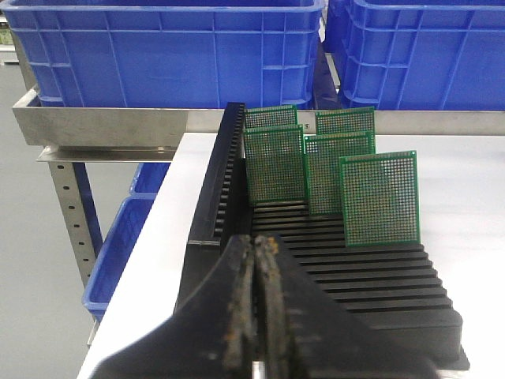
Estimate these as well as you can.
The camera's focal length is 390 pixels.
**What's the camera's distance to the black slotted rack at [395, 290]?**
11.1 inches.

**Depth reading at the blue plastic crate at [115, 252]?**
35.3 inches.

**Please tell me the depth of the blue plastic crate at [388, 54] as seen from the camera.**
20.8 inches.

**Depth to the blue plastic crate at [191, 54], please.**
21.1 inches.

